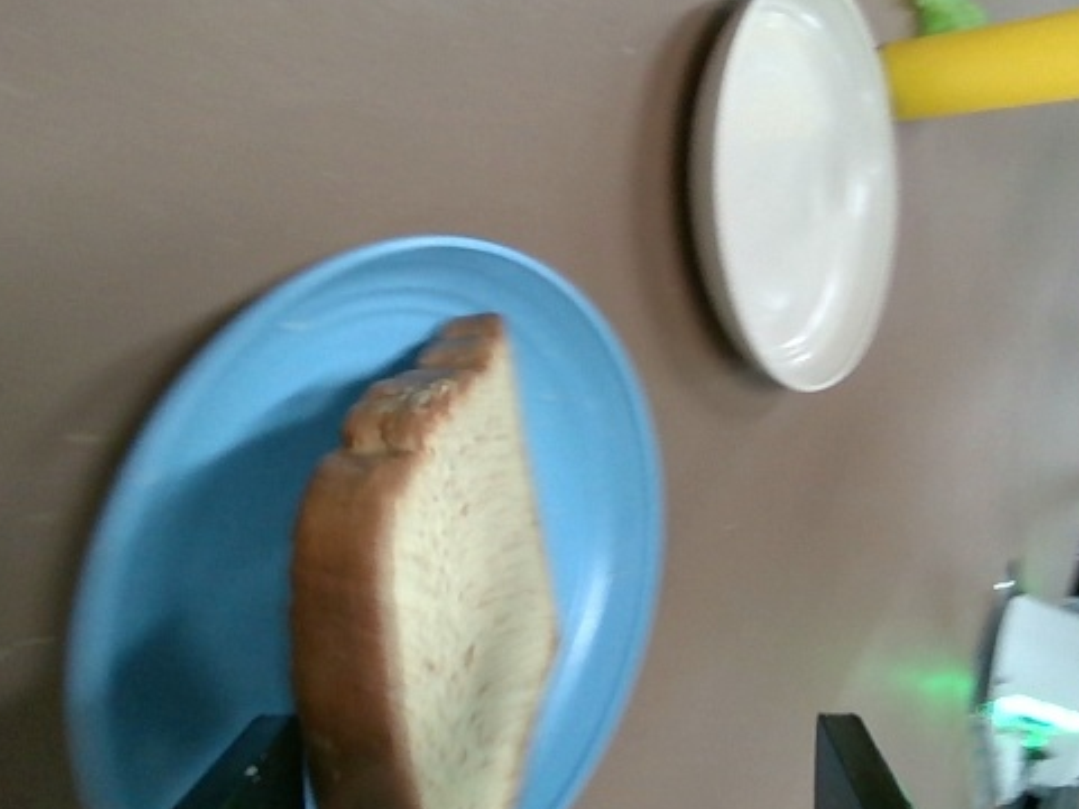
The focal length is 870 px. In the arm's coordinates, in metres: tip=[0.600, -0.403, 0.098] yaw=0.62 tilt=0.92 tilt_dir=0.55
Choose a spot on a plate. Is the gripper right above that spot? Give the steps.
Plate: pixel (182, 529)
Going straight down, the gripper lands at: (455, 689)
Offset right in the picture ≈ -0.021 m
Offset up in the picture ≈ 0.029 m
Picture right, in the arm's axes = (cos(yaw), sin(yaw)) = (cos(0.62), sin(0.62)) = (0.814, 0.581)
Picture up, in the arm's axes = (-sin(yaw), cos(yaw)) = (-0.581, 0.814)
Move = offset right · picture right + offset up · picture up = -0.021 · (0.814, 0.581) + 0.029 · (-0.581, 0.814) = (-0.034, 0.011) m
Goal = tip + move = (0.600, -0.403) + (-0.034, 0.011) = (0.566, -0.392) m
Length of the move = √((-0.034)² + 0.011²) = 0.036 m
Lined up (within 0.02 m)? 0.036 ≥ 0.02, so no
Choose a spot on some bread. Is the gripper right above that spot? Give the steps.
Bread: pixel (434, 642)
Going straight down, the gripper lands at: (455, 689)
Offset right in the picture ≈ -0.006 m
Offset up in the picture ≈ 0.014 m
Picture right, in the arm's axes = (cos(yaw), sin(yaw)) = (cos(0.62), sin(0.62)) = (0.814, 0.581)
Picture up, in the arm's axes = (-sin(yaw), cos(yaw)) = (-0.581, 0.814)
Move = offset right · picture right + offset up · picture up = -0.006 · (0.814, 0.581) + 0.014 · (-0.581, 0.814) = (-0.013, 0.008) m
Goal = tip + move = (0.600, -0.403) + (-0.013, 0.008) = (0.587, -0.395) m
Length of the move = √((-0.013)² + 0.008²) = 0.015 m
Lined up (within 0.02 m)? 0.015 < 0.02, so yes
